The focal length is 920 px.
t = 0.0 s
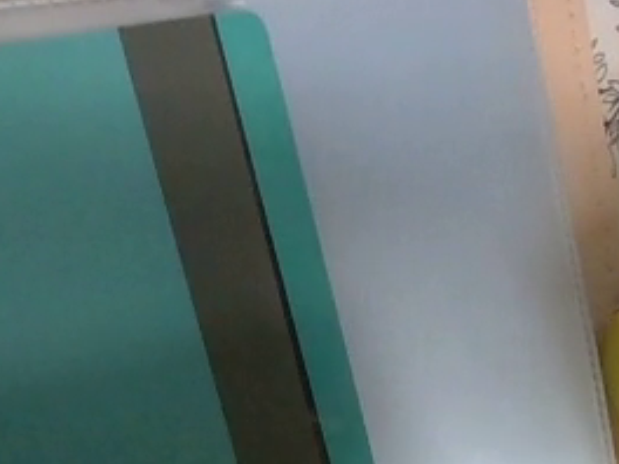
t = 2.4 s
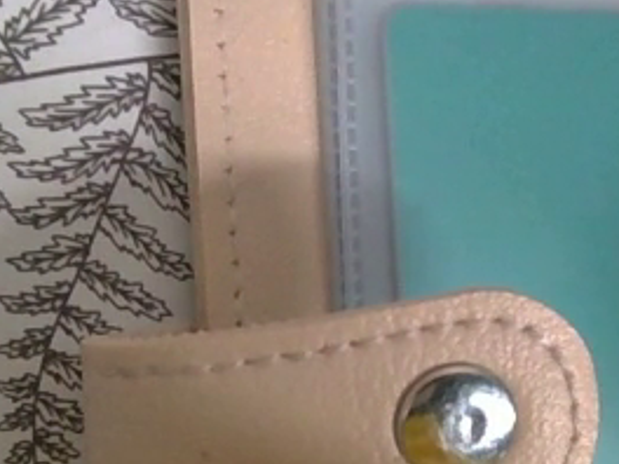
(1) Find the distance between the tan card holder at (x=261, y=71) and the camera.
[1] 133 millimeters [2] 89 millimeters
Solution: 2
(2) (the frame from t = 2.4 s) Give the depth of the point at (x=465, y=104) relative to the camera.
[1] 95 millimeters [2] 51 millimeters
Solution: 1
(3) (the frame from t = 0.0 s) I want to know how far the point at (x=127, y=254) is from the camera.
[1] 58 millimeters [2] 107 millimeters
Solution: 2
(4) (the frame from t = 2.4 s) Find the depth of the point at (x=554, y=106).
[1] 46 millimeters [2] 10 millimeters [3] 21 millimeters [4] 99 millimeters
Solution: 4
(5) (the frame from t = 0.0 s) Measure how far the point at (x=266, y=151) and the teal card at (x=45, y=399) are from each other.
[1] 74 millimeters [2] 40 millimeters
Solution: 2
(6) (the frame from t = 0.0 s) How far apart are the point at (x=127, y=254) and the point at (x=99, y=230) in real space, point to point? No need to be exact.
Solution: 4 millimeters.
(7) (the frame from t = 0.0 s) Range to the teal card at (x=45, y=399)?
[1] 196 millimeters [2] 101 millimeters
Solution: 2
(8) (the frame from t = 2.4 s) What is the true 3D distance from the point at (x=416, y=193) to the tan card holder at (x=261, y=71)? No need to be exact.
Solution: 20 millimeters.
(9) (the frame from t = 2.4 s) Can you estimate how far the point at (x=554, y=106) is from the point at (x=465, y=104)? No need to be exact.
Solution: 11 millimeters.
